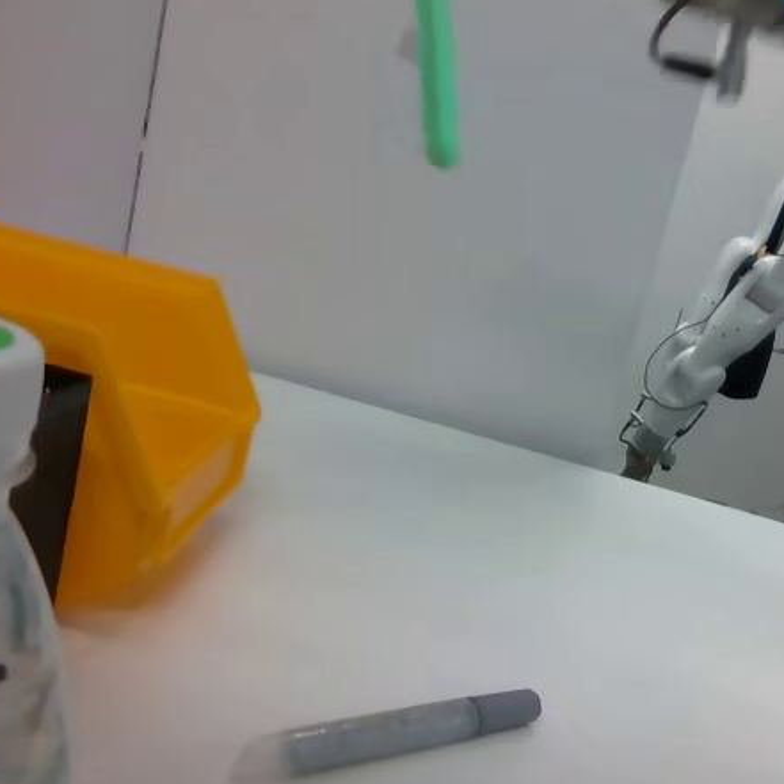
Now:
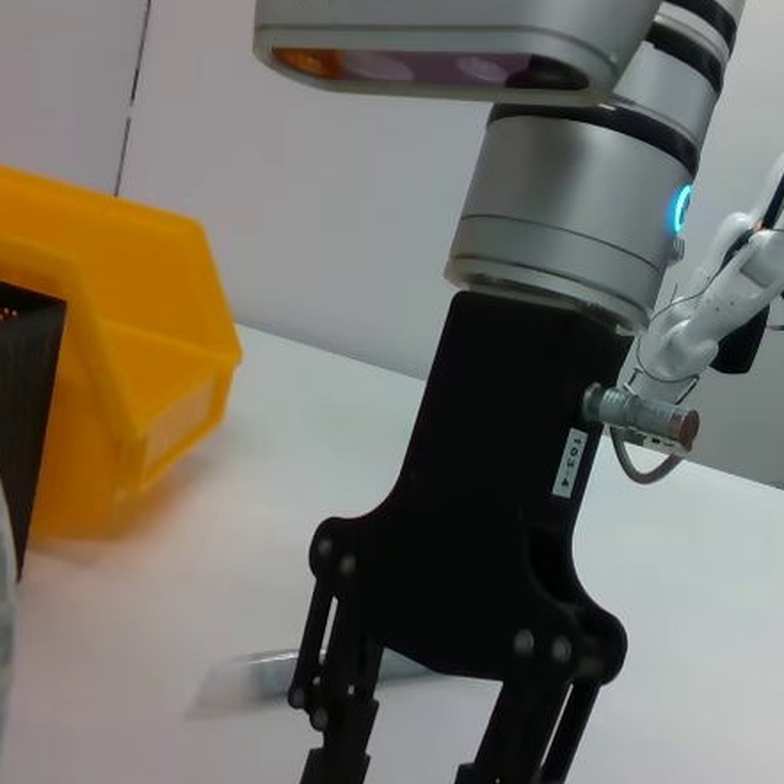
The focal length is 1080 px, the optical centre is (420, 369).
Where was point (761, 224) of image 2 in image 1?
[765, 250]
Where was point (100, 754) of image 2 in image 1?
out of view
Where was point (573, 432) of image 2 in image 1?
moved
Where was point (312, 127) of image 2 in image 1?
[321, 174]
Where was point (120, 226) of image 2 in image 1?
[137, 288]
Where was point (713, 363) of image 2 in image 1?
[721, 389]
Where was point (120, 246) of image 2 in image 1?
[137, 307]
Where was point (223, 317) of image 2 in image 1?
[241, 375]
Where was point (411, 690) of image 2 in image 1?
[445, 761]
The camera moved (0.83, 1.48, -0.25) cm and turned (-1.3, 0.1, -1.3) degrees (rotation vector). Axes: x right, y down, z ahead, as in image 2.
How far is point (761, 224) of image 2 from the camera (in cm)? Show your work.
Match in image 1: (765, 250)
Lens distortion: small
Corrected for the turn = (765, 250) rotated by (1.3, -0.1, 1.3) degrees = (767, 233)
Parallax in y = 233 − 224 = 9 px, too small to triangulate
Depth by eye ≈ 212.3 cm
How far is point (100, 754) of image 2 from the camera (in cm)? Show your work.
Match in image 1: out of view, so can't triangulate
Depth by eye ≈ 32.7 cm
